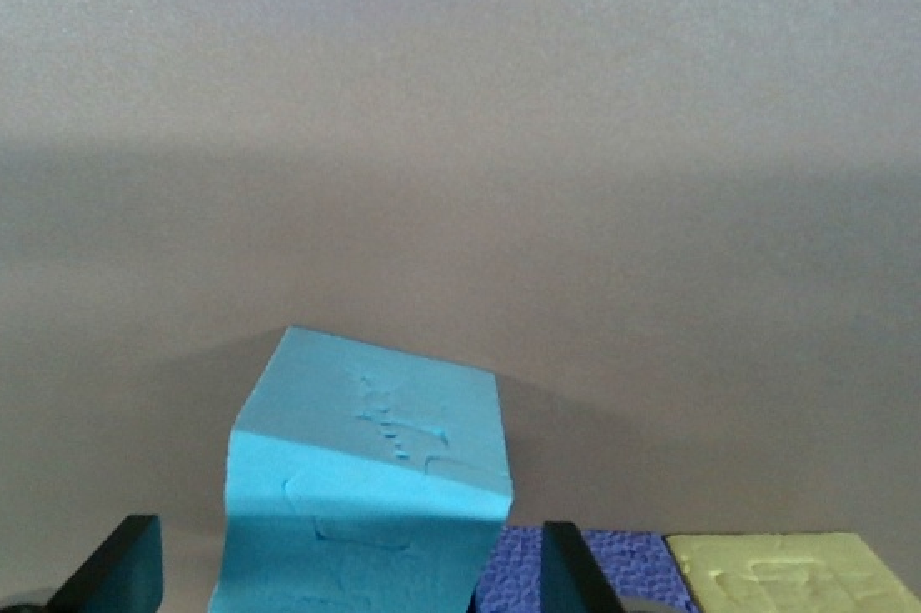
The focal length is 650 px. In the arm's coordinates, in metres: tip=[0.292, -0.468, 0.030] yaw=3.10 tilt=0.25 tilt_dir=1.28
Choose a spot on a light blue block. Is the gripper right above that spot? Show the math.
Light blue block: at (372, 493)
Spot straight below the gripper: (352, 554)
Offset right in the picture ≈ 0.008 m
Offset up in the picture ≈ 0.032 m
Picture right, in the arm's axes = (cos(yaw), sin(yaw)) = (cos(3.10), sin(3.10)) = (-0.999, 0.042)
Picture up, in the arm's axes = (-sin(yaw), cos(yaw)) = (-0.042, -0.999)
Move = offset right * picture right + offset up * picture up = 0.008 * (-0.999, 0.042) + 0.032 * (-0.042, -0.999) = (-0.009, -0.032) m
Target = tip + move = (0.292, -0.468) + (-0.009, -0.032) = (0.283, -0.500) m
Length of the move = sqrt((-0.009)^2 + (-0.032)^2) = 0.033 m
Lined up (within 0.02 m)? 0.033 >= 0.02, so no
